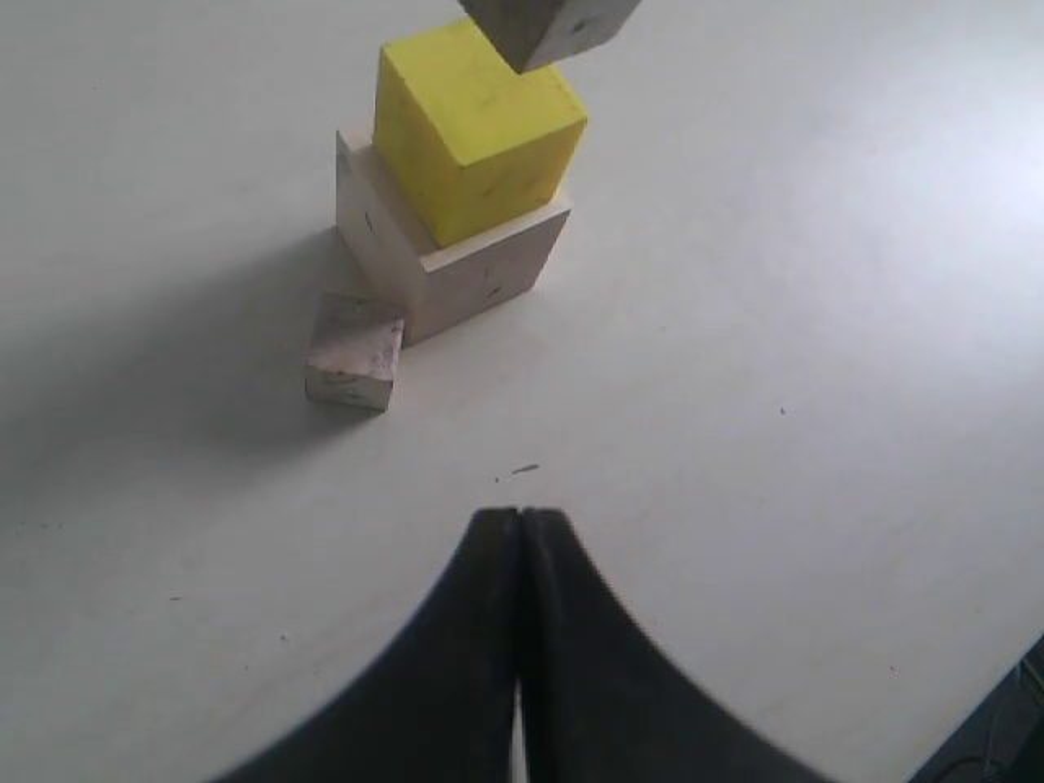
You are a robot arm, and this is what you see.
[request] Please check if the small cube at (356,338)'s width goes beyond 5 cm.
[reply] No
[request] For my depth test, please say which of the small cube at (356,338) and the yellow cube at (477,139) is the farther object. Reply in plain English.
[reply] The small cube.
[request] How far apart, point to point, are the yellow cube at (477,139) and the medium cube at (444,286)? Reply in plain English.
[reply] approx 8.4 cm
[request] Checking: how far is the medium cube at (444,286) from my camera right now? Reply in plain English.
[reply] Roughly 36.3 cm.
